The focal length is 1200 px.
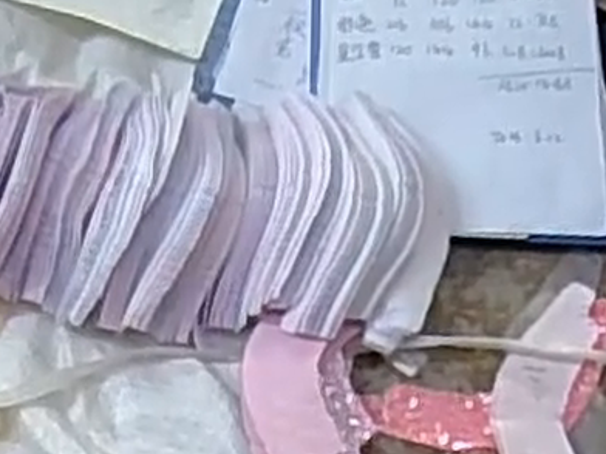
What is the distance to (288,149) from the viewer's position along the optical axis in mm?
566

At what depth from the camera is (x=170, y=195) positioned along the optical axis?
53.6 cm

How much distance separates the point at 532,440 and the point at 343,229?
0.124m

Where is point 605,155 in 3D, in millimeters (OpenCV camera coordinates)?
(146, -34, 607)

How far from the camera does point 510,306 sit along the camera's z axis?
0.579 metres

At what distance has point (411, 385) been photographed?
55.6cm

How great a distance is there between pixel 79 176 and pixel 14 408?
0.109 metres

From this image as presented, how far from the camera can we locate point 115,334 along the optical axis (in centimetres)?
54.4

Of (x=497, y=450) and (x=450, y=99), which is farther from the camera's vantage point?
(x=450, y=99)

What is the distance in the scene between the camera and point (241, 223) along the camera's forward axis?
55.3 cm

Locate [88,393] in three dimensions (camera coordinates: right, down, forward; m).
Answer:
(-0.097, 0.075, 0.536)

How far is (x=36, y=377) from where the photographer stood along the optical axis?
1.758 feet

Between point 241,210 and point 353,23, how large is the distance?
142 mm

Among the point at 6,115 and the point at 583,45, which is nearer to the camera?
the point at 6,115

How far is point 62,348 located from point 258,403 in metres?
0.097

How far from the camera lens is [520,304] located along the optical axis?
1.898 feet

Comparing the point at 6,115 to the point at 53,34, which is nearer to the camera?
the point at 6,115

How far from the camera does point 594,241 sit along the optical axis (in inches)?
23.27

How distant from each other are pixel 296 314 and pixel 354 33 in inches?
6.80

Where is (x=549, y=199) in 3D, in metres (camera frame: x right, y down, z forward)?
(0.116, -0.012, 0.590)

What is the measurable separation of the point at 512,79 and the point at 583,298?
4.74 inches
